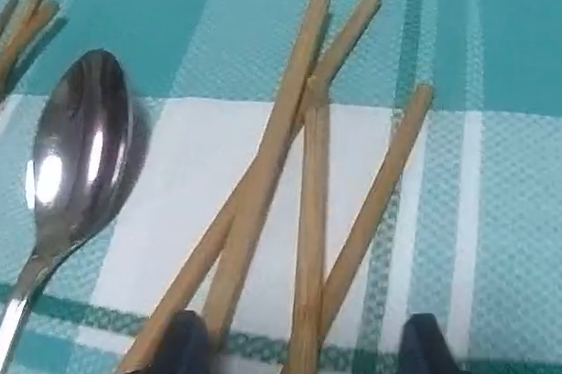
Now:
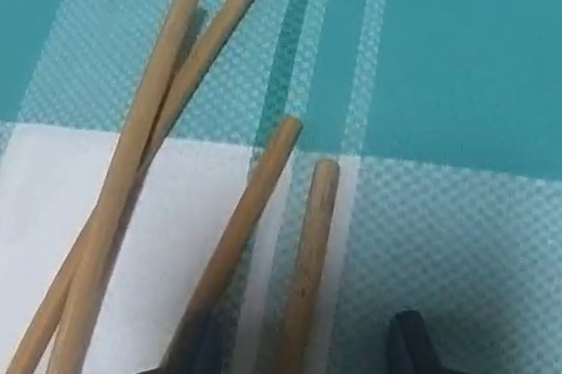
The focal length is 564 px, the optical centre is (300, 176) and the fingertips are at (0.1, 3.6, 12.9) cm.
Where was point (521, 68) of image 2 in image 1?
out of view
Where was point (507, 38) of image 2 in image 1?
out of view
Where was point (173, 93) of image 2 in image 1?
[320, 68]
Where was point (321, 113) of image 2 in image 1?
[445, 85]
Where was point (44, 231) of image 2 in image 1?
[202, 180]
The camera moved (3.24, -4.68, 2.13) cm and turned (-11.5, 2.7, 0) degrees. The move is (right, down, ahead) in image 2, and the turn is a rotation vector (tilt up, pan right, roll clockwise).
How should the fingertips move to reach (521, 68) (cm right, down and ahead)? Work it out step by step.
Match in image 1: out of view, so can't triangulate
Depth: about 14.1 cm
Right of the camera: about 5.9 cm
Down from the camera: about -2.9 cm
Offset = (right, down, depth) - fingertips = (5.9, -2.9, 14.1) - (0.1, 3.6, 12.9) = (5.8, -6.5, 1.2) cm
Between the fingers? no
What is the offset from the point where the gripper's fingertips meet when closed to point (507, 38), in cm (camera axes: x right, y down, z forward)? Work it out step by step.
Match in image 1: out of view, so can't triangulate
Depth: about 14.5 cm
Right of the camera: about 5.7 cm
Down from the camera: about -3.8 cm
Offset = (right, down, depth) - fingertips = (5.7, -3.8, 14.5) - (0.1, 3.6, 12.9) = (5.6, -7.4, 1.6) cm
Between the fingers? no
